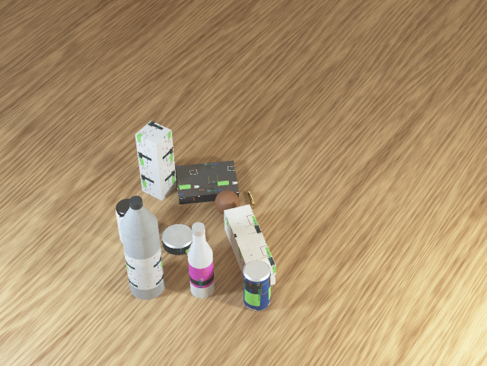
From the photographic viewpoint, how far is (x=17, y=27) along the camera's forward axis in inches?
121.18

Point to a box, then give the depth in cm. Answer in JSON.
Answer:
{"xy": [247, 238], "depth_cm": 229.9}

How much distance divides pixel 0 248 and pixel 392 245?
3.370 feet

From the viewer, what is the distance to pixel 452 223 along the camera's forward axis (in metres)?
2.428

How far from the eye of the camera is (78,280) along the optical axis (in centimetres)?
230.3

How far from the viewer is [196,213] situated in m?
2.464

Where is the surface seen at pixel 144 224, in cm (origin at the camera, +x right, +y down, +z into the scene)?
(-22.8, 9.5, 208.8)

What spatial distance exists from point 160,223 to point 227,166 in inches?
10.21

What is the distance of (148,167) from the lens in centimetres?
243.5

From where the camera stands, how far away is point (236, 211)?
2.364m

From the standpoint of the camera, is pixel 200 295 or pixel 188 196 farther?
pixel 188 196

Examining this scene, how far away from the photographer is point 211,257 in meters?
2.180

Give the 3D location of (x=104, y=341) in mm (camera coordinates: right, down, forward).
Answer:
(-332, 378, 2172)

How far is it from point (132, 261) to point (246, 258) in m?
0.286

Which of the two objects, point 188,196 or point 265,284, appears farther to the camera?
point 188,196

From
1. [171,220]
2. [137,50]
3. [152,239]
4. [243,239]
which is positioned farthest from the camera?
[137,50]

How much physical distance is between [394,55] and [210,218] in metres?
0.918

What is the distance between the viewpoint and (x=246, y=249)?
227.2cm
